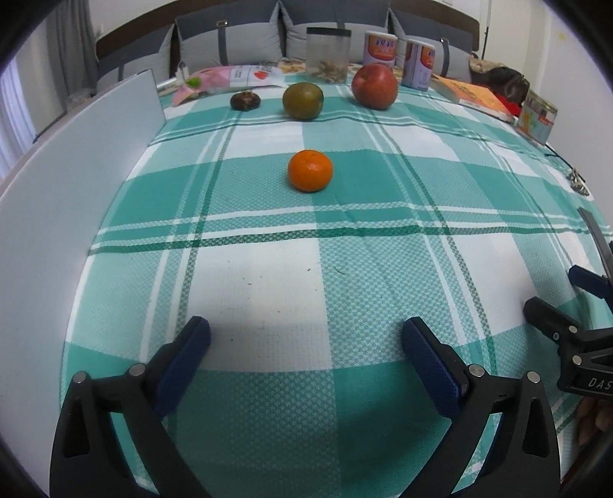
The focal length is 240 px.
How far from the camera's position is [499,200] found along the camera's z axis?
6.58 inches

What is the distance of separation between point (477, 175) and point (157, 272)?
0.30 m

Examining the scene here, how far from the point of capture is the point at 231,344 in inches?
4.18

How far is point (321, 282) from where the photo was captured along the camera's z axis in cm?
12.5

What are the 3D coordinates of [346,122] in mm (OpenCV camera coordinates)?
(50, -152, 241)

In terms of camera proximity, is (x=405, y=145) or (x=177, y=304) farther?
(x=405, y=145)

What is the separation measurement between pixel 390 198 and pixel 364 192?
0.02m

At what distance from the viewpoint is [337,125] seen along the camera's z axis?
0.772ft

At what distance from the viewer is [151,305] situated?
0.384 feet

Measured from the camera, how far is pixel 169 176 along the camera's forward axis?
19.0 centimetres

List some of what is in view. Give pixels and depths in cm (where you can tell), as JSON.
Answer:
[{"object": "clear jar", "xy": [328, 54]}, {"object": "green-brown citrus", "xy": [302, 101], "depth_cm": 22.1}, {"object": "snack bag", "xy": [238, 78], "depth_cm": 32.0}, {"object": "small dark brown fruit", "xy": [245, 101], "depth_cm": 26.5}, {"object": "red apple", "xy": [374, 86], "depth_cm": 23.9}, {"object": "orange tangerine", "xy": [310, 170], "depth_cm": 15.4}]

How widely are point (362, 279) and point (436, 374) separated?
0.07 meters

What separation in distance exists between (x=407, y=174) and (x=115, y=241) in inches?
9.83

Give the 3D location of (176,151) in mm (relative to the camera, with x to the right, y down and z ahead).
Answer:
(-142, -113, 218)

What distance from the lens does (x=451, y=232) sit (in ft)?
0.47

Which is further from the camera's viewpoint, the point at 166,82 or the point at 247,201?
the point at 166,82

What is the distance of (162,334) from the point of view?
107 mm

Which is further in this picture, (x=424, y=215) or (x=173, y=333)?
(x=424, y=215)
